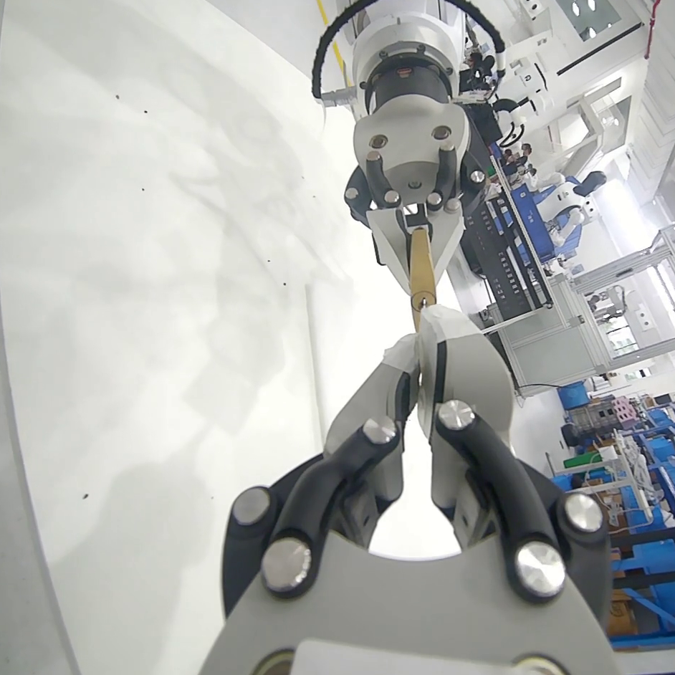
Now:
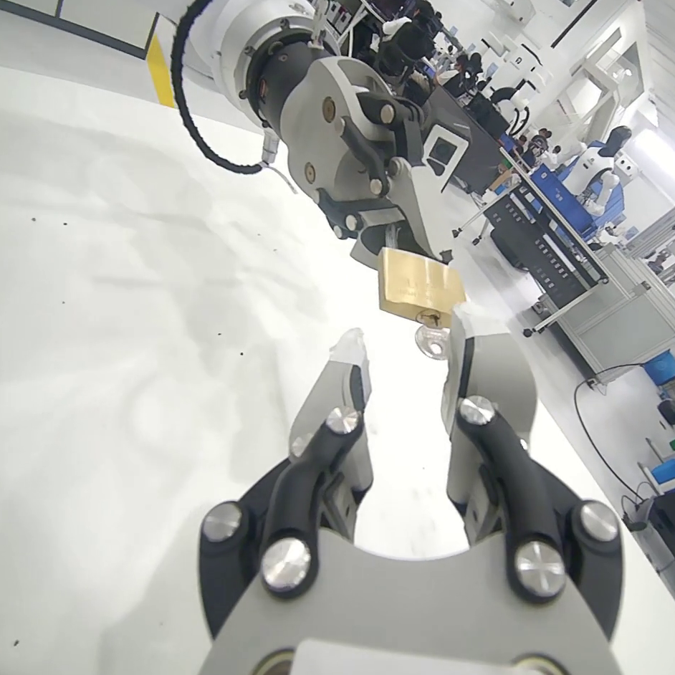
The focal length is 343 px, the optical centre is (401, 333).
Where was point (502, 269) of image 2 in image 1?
[461, 270]
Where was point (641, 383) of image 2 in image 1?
[553, 404]
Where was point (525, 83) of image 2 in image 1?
[528, 102]
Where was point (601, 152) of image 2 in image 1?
[576, 189]
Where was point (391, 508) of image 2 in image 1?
hidden
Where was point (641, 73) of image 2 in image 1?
[627, 126]
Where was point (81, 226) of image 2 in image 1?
[154, 120]
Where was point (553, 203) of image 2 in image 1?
[524, 222]
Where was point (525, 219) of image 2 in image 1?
[495, 229]
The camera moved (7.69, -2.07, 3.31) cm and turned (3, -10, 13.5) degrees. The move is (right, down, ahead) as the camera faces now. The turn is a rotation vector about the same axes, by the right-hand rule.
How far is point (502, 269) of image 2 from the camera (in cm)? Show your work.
In image 1: (461, 270)
Lens distortion: small
Without the rotation = (461, 270) rotated by (-3, 10, -13.5) degrees = (509, 266)
Shift in x = 509 - 502 = 7 px, too small to triangulate
Estimated depth ≈ 334.2 cm
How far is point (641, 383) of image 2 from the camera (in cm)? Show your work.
In image 1: (553, 404)
Lens distortion: small
Without the rotation = (553, 404) rotated by (-3, 10, -13.5) degrees = (650, 382)
Shift in x = 650 - 641 = 9 px, too small to triangulate
Estimated depth ≈ 436.1 cm
